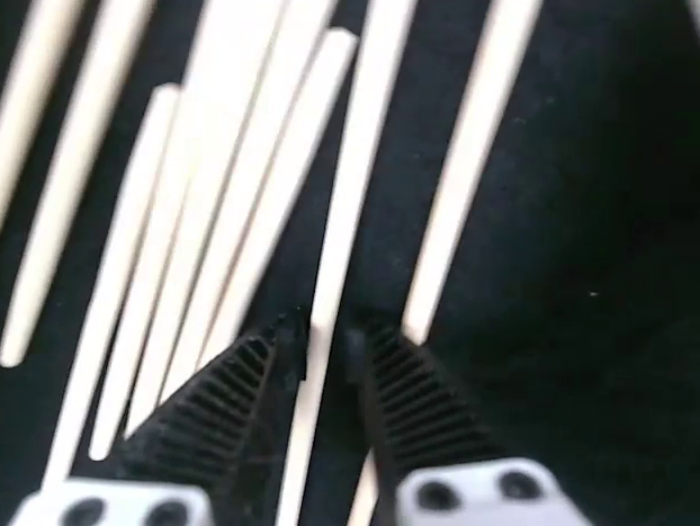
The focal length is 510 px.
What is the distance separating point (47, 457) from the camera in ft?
0.461

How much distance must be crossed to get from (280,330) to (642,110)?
8.2cm

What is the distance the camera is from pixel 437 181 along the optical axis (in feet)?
0.333

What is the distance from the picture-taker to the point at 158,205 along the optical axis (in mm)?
105

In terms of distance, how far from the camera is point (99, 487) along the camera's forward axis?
0.254ft

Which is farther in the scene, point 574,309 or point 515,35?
point 574,309

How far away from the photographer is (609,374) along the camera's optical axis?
4.87 inches

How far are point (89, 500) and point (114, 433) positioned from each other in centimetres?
6.5

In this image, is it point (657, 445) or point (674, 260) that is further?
point (657, 445)

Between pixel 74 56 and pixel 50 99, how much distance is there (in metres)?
0.010

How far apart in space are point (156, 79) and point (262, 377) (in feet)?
0.198

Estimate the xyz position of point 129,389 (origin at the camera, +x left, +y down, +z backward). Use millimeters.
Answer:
(55, 32, -128)

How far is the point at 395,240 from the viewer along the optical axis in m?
0.108

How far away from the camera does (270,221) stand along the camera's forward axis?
106mm

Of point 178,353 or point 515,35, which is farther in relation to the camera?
point 178,353

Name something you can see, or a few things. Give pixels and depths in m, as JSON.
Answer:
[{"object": "single chopstick", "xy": [351, 185], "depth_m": 0.102}]

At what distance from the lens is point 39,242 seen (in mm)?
108

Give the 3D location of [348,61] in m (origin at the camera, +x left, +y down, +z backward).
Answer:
(0.000, -0.036, -0.091)
